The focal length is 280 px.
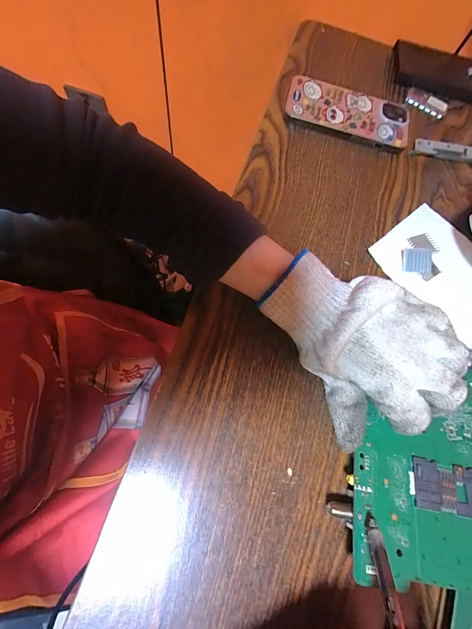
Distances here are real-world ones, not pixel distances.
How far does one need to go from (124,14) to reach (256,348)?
0.24 meters

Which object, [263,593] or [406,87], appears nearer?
[263,593]

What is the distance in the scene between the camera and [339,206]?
27.9 cm

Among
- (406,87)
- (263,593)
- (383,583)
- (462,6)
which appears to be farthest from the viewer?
(462,6)

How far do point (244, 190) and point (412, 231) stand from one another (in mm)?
168

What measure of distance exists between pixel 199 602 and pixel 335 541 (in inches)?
3.80

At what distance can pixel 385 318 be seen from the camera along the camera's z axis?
0.648 ft

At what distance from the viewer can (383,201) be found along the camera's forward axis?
286mm

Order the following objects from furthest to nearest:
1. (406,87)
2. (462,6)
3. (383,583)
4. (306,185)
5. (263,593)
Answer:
(462,6)
(406,87)
(306,185)
(263,593)
(383,583)

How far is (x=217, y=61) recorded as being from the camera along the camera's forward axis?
1.335 ft

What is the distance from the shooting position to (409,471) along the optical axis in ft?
0.65

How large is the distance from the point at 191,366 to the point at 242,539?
12.1 centimetres

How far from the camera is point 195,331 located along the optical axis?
22.7 centimetres

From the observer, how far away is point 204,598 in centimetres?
17.7

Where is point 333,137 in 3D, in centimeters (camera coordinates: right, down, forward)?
(10.4, -18.9, 30.0)

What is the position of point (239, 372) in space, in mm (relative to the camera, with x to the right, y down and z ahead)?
(3, 46, 223)

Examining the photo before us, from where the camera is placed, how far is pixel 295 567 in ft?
0.61

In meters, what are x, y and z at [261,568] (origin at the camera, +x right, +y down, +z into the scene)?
(0.017, 0.167, 0.184)

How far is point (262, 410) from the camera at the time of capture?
0.22 m

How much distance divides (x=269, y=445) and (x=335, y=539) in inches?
2.91

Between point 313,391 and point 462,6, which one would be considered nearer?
point 313,391

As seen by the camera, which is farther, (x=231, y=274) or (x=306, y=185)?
(x=306, y=185)

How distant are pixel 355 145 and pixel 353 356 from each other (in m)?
0.24
